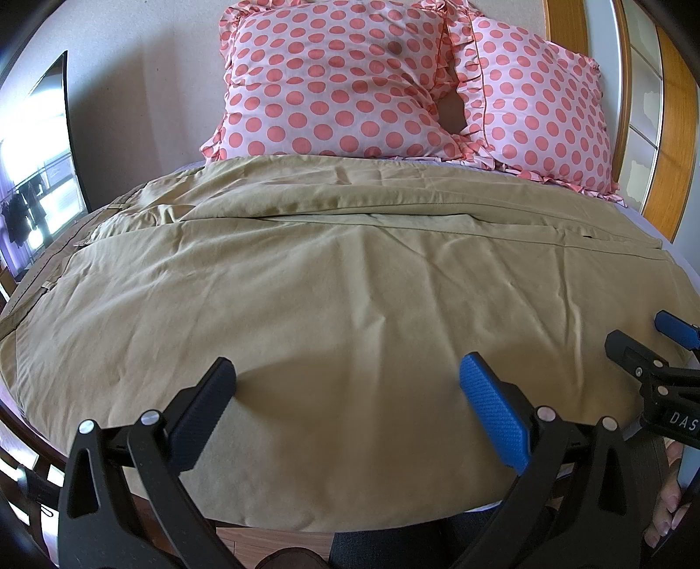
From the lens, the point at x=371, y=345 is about 12 cm away.
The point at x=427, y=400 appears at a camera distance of 10 cm.
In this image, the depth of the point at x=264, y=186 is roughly 22 cm.
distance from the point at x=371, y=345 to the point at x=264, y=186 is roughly 18 cm
